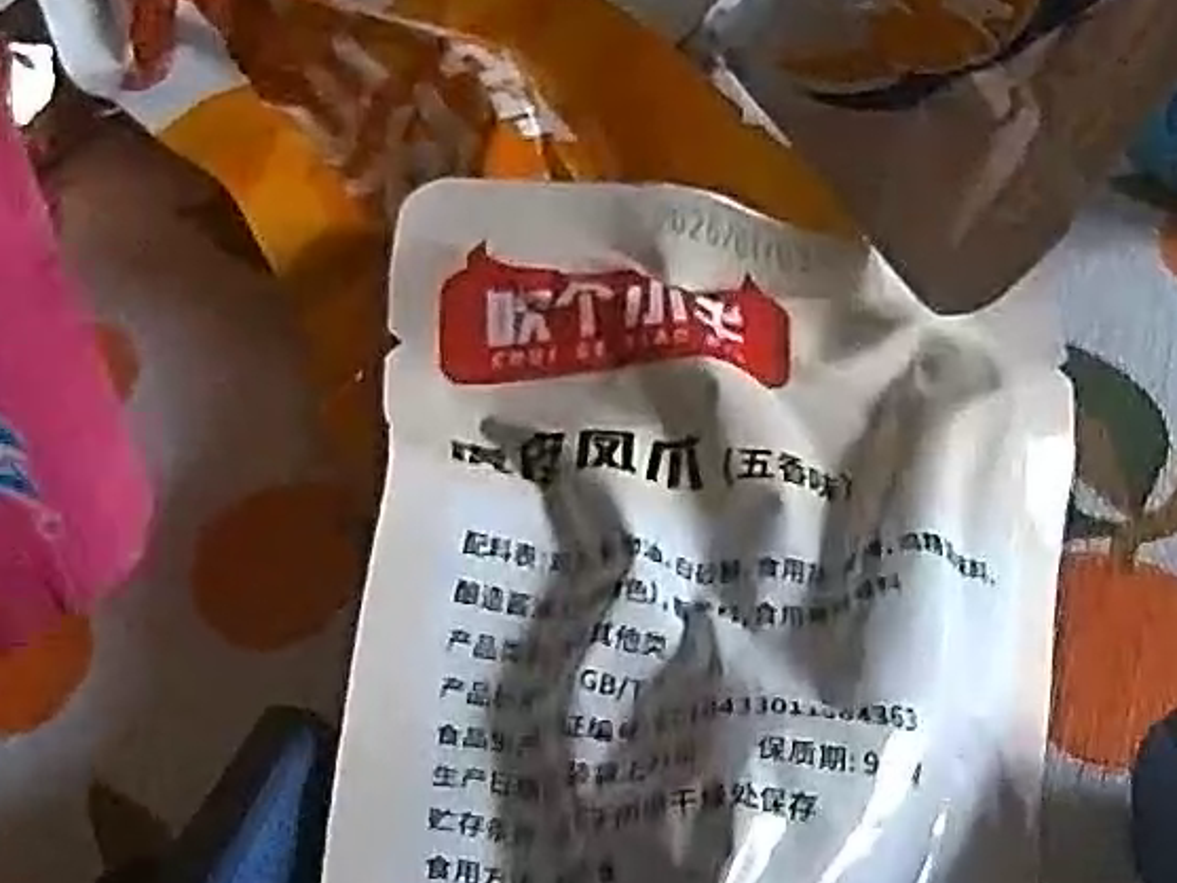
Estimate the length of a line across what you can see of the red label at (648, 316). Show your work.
Real size ~ 3.7 cm
Edges: (440, 315), (787, 317)
Apparent size = sqrt((787 - 440)**2 + (317 - 315)**2) = 347 px
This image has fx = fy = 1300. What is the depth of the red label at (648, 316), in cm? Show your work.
Depth = focal length * real size / apparent size = 1300 * 3.7 / 347 = 13.9 cm
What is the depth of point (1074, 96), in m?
0.14
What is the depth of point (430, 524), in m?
0.12
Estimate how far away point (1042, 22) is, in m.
0.14
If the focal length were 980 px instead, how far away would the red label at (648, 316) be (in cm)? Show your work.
Depth = focal length * real size / apparent size = 980 * 3.7 / 347 = 10.4 cm
